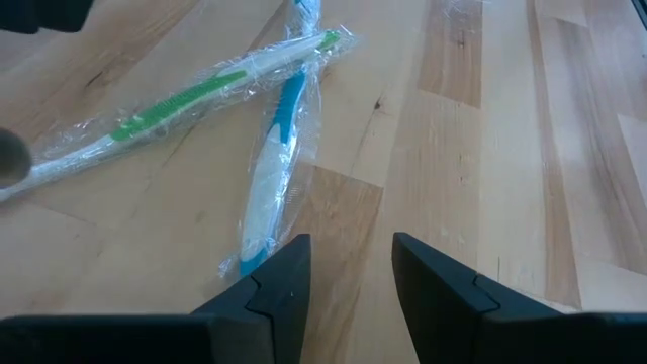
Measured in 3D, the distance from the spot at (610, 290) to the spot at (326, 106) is fifteen centimetres.
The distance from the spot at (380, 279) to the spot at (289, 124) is eight centimetres.
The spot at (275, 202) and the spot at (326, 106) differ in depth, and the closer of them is the spot at (275, 202).
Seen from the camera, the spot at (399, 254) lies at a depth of ten centimetres.
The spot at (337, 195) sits fourteen centimetres from the camera.
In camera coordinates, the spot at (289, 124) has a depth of fifteen centimetres.
